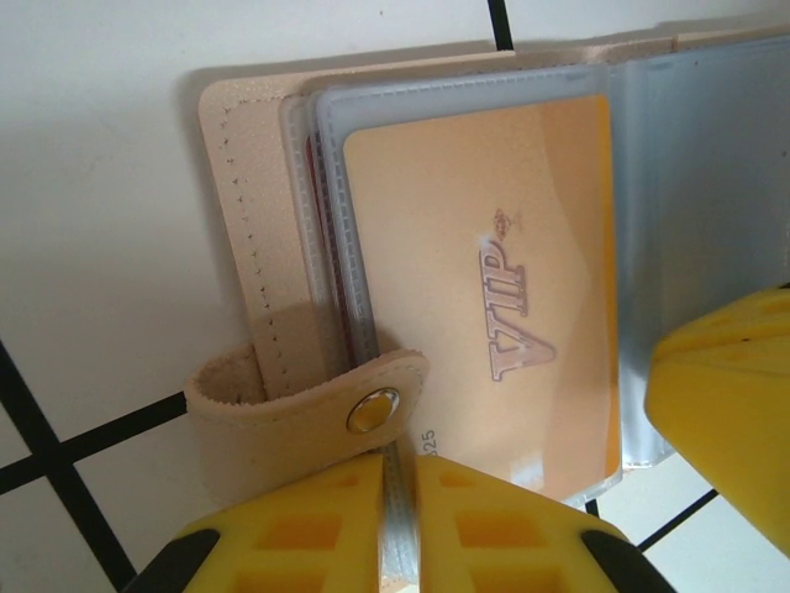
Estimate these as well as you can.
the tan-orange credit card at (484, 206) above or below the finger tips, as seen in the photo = above
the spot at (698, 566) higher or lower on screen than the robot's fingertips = lower
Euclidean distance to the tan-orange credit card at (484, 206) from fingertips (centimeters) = 5.3
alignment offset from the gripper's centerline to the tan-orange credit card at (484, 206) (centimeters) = right by 1.5, up by 4.8
